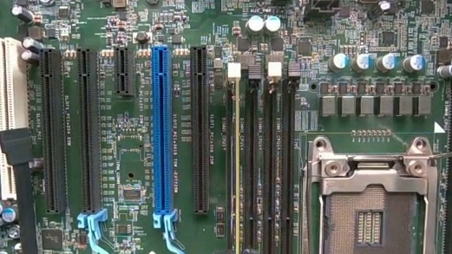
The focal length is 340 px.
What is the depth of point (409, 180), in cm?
18.7
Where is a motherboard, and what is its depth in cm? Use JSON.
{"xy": [209, 113], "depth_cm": 19.1}
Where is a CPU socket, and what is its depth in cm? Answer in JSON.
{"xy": [369, 204], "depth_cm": 19.1}
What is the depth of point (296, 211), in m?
0.194
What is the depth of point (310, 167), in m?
0.191
